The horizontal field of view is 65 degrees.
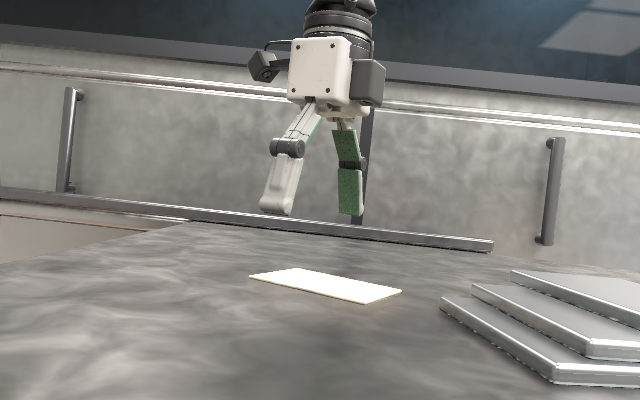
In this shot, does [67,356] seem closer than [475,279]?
Yes

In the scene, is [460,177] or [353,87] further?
[460,177]

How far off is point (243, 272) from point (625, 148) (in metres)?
1.65

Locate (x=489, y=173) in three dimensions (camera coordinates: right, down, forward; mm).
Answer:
(586, -92, 1725)

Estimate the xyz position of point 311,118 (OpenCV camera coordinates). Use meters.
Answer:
(-0.007, -0.070, 0.426)

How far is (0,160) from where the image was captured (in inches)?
70.63

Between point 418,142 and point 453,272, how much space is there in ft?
3.58

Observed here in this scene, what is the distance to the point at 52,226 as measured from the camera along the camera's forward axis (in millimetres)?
1792

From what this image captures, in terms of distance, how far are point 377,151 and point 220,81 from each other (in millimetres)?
643

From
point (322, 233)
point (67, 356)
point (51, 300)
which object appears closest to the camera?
point (67, 356)

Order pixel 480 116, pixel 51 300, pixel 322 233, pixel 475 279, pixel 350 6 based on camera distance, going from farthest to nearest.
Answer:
pixel 480 116 > pixel 322 233 > pixel 475 279 > pixel 350 6 > pixel 51 300

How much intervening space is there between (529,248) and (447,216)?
0.991ft

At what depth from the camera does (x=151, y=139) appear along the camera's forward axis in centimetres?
177.0

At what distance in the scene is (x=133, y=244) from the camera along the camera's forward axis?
0.64 meters

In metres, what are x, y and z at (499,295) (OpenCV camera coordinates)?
(0.148, 0.079, 0.412)

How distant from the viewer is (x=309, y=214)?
175.3 centimetres

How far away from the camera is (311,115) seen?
0.43 meters

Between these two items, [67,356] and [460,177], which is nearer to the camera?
[67,356]

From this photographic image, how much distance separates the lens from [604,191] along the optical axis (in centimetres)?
171.1

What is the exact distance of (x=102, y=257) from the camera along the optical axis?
0.53 m

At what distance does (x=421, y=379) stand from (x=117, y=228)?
1551 mm

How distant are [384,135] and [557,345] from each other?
1450 millimetres

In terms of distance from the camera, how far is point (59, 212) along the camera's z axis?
1636 mm
